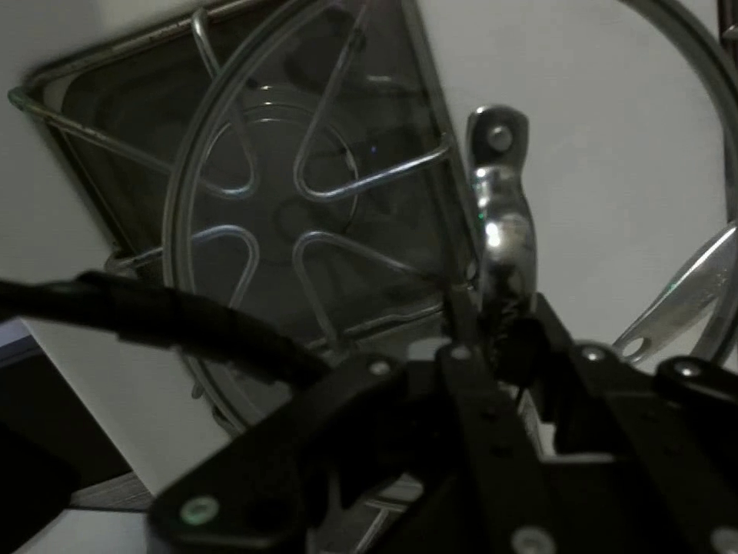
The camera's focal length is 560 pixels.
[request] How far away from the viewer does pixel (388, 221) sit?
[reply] about 36.6 centimetres
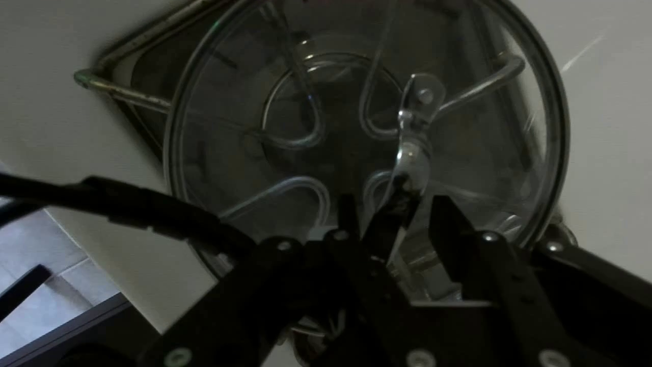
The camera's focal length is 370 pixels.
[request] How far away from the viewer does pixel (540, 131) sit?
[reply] about 24.0 centimetres
